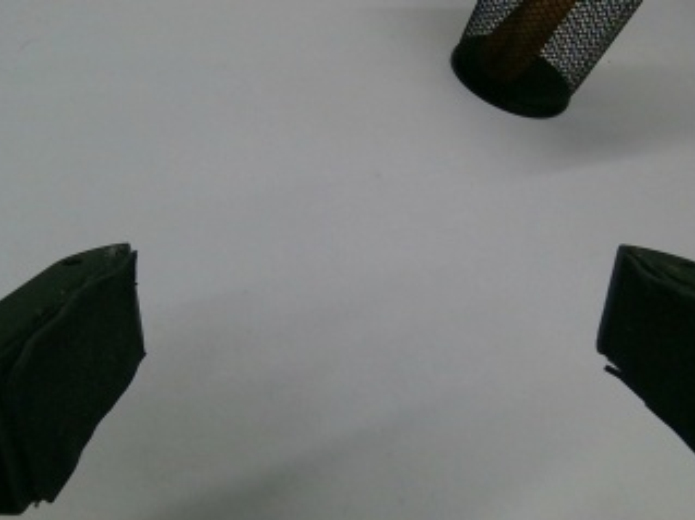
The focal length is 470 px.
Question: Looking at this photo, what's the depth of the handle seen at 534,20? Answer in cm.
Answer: In camera coordinates, the handle seen at 534,20 has a depth of 25.5 centimeters.

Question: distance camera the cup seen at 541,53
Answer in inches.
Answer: The depth of the cup seen at 541,53 is 10.4 inches.

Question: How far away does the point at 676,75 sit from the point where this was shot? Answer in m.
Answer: The point at 676,75 appears at a camera distance of 0.391 meters.

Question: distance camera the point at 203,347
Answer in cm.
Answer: The point at 203,347 is at a depth of 15.6 centimeters.

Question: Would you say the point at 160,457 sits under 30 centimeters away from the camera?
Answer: yes

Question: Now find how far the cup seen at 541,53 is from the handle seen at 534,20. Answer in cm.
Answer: The 3D distance between the handle seen at 534,20 and the cup seen at 541,53 comes to 1.9 centimeters.

